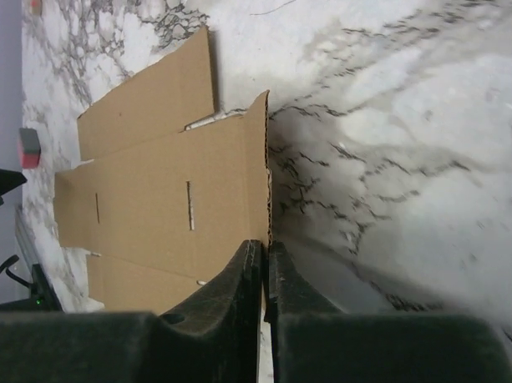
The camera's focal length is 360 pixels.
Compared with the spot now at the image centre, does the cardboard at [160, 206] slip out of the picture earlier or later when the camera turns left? later
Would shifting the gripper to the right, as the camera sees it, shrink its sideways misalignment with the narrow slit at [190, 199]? no
